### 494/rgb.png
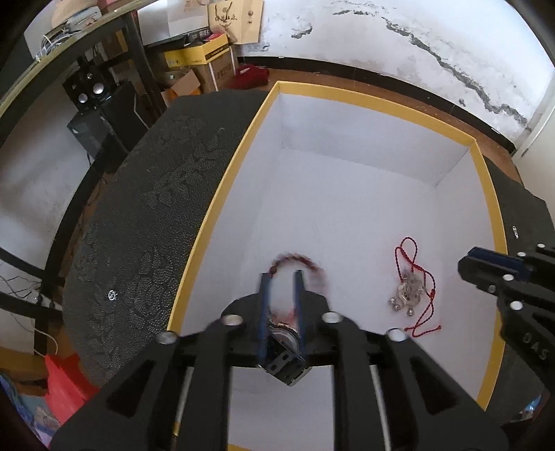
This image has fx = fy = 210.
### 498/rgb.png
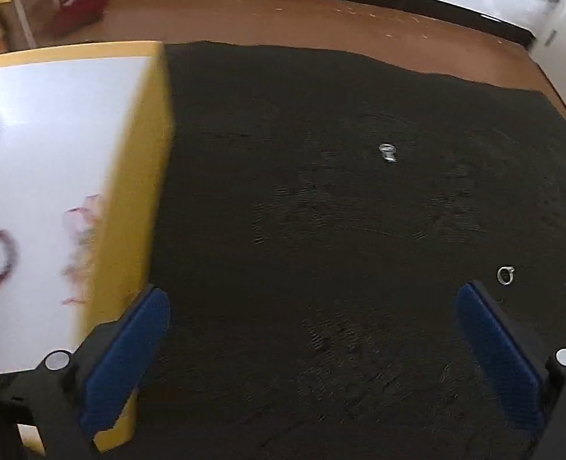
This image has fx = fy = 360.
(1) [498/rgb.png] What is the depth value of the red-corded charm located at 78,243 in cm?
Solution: 27.9cm from the camera.
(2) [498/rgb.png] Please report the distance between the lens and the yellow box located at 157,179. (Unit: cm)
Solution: 31.2cm.
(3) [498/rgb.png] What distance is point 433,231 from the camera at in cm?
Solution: I'd estimate 32.7cm.
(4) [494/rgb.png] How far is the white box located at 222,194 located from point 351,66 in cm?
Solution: Around 148.3cm.
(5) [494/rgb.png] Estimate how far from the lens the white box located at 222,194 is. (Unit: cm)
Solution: Somewhere near 13.5cm.
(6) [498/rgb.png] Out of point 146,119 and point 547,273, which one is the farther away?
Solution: Point 547,273, by depth.
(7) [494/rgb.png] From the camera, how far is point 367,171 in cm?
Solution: Approximately 25.6cm.
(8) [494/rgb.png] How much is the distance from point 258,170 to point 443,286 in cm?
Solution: They're about 24.8cm apart.
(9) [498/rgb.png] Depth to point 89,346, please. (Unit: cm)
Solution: Looks like 7.8cm.
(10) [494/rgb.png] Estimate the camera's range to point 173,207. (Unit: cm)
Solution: Approximately 25.0cm.
